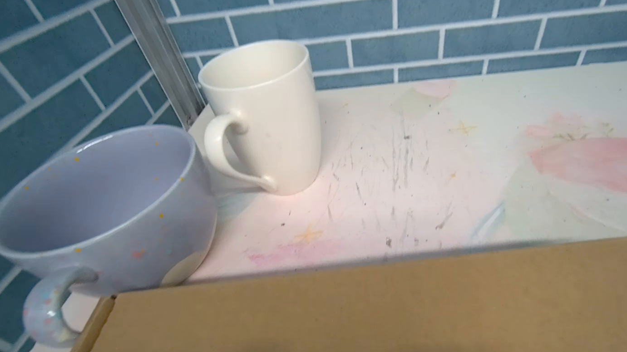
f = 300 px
Q1. Which way in the image should the box lid located at [405, 319] be dragged so it ends up nearer the cream mug located at [264, 116], left or right?
A1. left

Q2. After a left-right flip of the image, is the box lid located at [405, 319] to the left or right of the lilac cup located at [99, 210]?
A2. left

Q3. In a mirror-image copy of the picture, is the lilac cup located at [99, 210] farther left than the cream mug located at [264, 116]?
A3. no

Q4. If objects were handed over in order from the top of the image to the bottom, which of the box lid located at [405, 319] or the lilac cup located at [99, 210] would be handed over first?
A4. the lilac cup

Q5. In a y-up frame laid over the photo, is the y component of the offset vector from the cream mug located at [264, 116] toward the box lid located at [405, 319] positive or negative?
A5. negative

